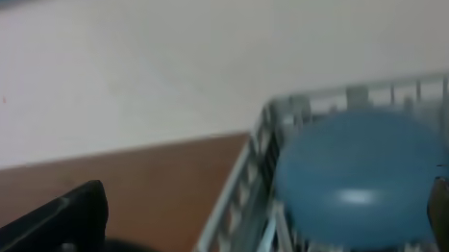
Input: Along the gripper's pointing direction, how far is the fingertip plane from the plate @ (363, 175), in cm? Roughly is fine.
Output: 15
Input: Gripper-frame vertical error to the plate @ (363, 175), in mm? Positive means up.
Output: -112
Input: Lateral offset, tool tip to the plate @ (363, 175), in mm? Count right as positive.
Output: +83
